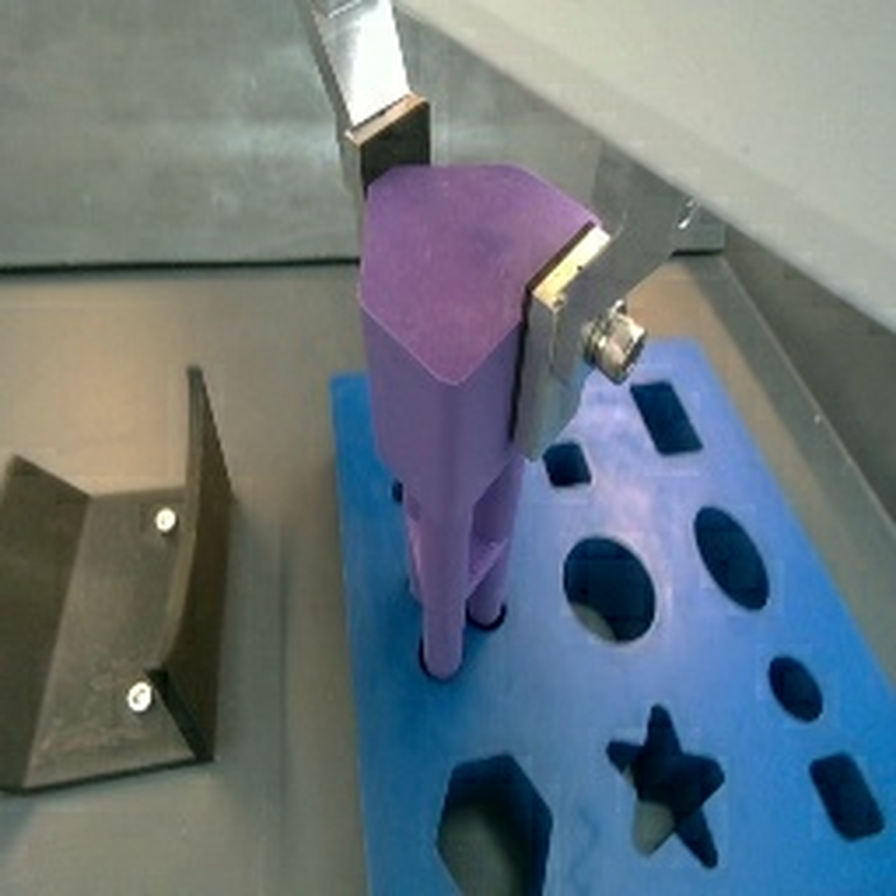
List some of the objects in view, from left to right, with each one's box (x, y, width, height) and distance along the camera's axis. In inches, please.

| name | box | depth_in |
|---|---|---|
| black bracket | [0, 368, 231, 423] | 10.8 |
| blue board with holes | [332, 340, 564, 556] | 9.0 |

